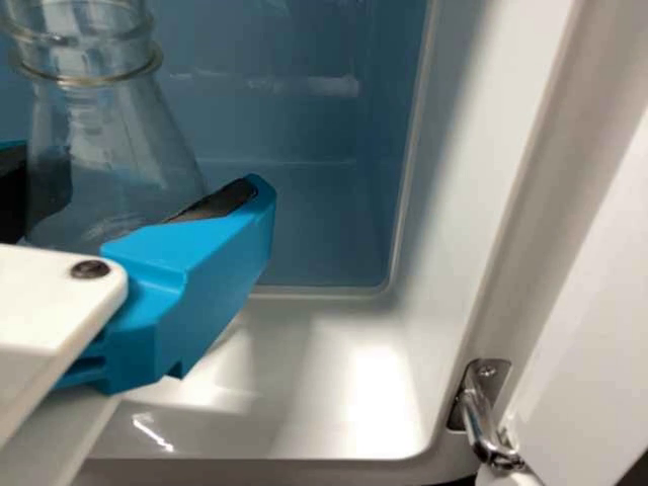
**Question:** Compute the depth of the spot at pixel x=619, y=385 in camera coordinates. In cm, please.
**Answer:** 8.7 cm

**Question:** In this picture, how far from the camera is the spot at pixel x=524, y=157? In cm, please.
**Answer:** 8.6 cm

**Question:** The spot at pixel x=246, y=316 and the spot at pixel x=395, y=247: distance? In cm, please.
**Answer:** 7.3 cm

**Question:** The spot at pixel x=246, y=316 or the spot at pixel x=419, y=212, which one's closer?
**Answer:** the spot at pixel x=419, y=212

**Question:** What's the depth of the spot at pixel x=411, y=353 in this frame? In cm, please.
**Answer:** 16.8 cm

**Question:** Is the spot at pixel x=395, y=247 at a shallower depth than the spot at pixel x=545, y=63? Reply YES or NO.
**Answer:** NO

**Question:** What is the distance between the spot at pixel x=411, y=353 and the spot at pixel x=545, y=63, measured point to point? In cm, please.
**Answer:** 11.6 cm

